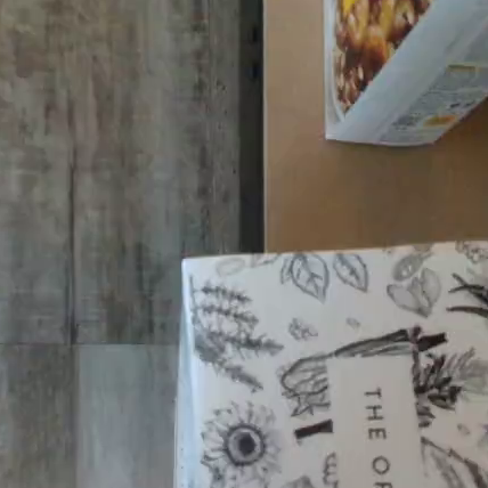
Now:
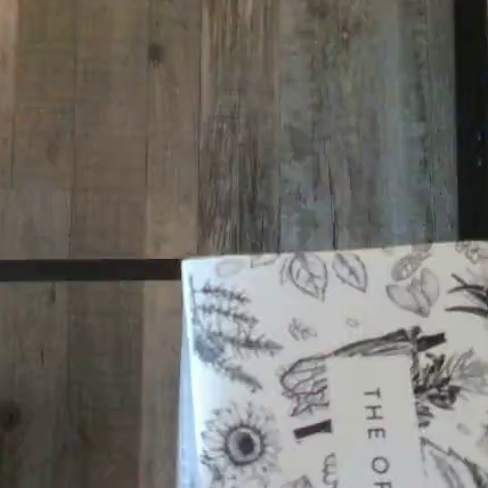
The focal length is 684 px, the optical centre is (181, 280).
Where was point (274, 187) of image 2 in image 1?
out of view
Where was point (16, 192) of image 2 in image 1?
out of view
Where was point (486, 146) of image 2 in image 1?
[257, 48]
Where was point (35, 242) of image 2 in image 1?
out of view
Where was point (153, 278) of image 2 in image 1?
out of view
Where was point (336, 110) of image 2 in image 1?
[80, 12]
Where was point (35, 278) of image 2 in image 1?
out of view
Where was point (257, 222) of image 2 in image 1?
out of view
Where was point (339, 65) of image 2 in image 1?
out of view
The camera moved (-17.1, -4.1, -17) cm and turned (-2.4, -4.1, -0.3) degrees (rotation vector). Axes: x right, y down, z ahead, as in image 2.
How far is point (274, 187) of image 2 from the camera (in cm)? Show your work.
In image 1: out of view, so can't triangulate
Estimated depth ≈ 60.6 cm
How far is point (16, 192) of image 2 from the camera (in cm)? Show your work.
In image 1: out of view, so can't triangulate
Estimated depth ≈ 60.6 cm
